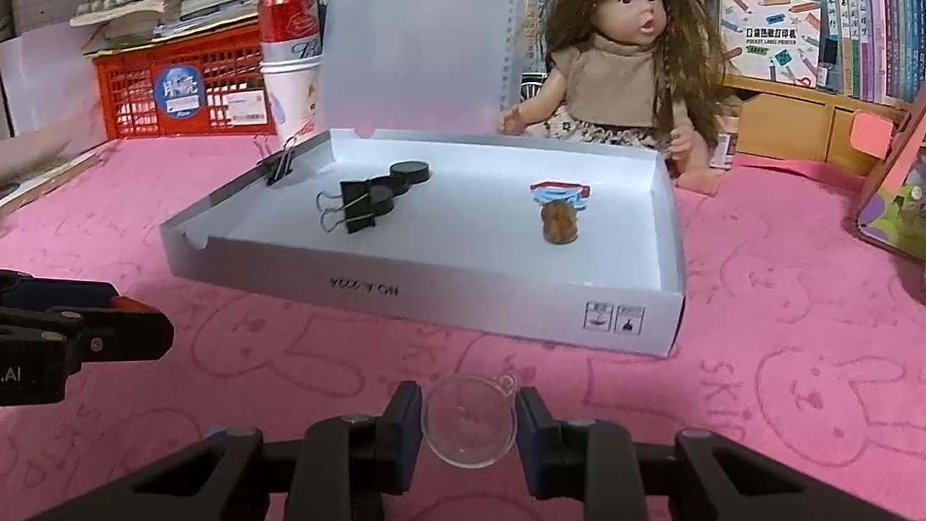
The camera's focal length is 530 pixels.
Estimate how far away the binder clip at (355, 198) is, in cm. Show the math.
Real span ≈ 3.4 cm
Edges: (355, 180), (355, 231)
Span in pixels = 231 − 180 = 51 px
Depth = focal length × real span ÷ span in pixels = 530 × 3.4 ÷ 51 = 35.3 cm
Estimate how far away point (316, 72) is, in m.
0.527
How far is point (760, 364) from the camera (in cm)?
22.5
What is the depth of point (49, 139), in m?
0.500
